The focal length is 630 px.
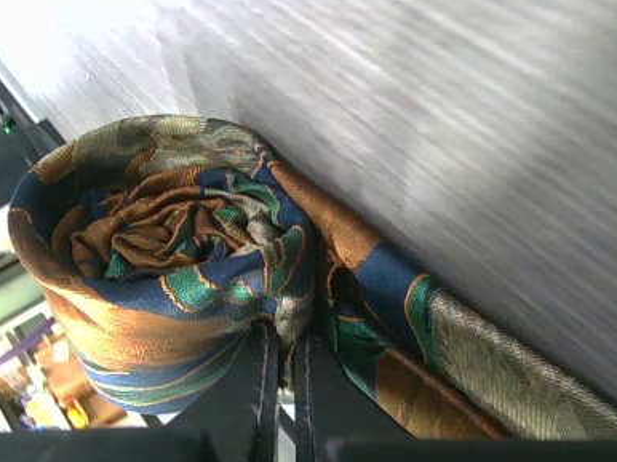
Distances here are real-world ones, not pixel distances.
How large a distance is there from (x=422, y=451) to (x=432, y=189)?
0.229ft

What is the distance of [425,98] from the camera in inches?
3.59

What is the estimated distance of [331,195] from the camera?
0.13m

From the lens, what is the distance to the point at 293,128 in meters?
0.13

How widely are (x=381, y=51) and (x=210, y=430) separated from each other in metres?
0.06

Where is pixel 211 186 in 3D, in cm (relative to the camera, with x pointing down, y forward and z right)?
(-1.0, 14.5, -2.2)

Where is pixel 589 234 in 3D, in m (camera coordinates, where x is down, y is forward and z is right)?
(0.000, 0.079, 0.035)

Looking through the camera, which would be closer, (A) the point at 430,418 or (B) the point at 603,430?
(B) the point at 603,430

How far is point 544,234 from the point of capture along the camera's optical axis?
3.36 inches

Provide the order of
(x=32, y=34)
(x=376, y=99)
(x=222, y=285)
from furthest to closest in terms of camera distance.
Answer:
(x=32, y=34), (x=222, y=285), (x=376, y=99)

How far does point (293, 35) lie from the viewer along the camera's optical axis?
113mm

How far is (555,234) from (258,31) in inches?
2.73

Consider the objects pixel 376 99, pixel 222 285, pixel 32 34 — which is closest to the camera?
pixel 376 99

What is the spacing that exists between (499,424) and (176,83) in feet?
0.40

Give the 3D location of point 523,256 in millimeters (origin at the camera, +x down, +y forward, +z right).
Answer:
(4, 91, 31)

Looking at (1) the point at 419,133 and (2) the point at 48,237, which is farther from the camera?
(2) the point at 48,237

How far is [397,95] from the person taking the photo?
0.10 m

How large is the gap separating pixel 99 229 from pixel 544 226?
97 millimetres

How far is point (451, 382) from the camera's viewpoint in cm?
11.4

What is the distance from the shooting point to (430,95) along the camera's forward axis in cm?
9.0

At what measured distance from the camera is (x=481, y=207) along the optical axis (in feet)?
0.31

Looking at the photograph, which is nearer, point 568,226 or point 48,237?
point 568,226
